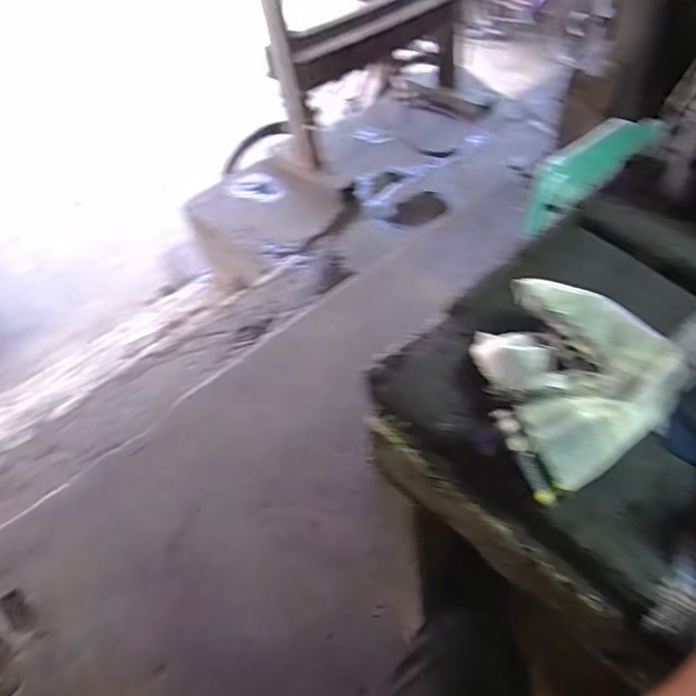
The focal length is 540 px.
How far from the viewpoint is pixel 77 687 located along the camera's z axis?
1.13 metres

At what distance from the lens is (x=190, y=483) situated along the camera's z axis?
55.50 inches

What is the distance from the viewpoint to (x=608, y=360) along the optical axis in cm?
33.9

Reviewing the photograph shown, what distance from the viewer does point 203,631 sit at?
116.4 centimetres

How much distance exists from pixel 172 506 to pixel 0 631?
0.40m

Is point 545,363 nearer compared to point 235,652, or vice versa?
point 545,363

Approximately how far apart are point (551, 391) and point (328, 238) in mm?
2274

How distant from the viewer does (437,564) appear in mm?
559

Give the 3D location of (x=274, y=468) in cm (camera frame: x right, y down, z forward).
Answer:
(-17.3, 31.3, 139.3)

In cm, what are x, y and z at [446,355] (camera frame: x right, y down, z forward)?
(8.4, 0.7, 43.1)

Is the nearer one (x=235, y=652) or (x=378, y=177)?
(x=235, y=652)

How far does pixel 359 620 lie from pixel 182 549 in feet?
1.51

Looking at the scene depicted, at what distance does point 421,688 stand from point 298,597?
74.2 centimetres

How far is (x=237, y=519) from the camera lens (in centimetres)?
132.4

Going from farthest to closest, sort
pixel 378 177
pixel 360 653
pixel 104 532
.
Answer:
pixel 378 177 > pixel 104 532 > pixel 360 653

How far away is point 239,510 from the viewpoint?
4.400 ft

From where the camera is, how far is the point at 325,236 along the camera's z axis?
8.355 feet

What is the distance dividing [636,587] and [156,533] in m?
1.25

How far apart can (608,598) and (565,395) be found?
0.14 metres

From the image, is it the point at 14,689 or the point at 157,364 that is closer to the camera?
the point at 14,689

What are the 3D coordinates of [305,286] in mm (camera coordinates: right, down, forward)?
(-154, -249, 2327)

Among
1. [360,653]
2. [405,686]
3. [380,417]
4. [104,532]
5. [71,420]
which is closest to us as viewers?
[380,417]

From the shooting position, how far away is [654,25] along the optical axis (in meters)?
1.71
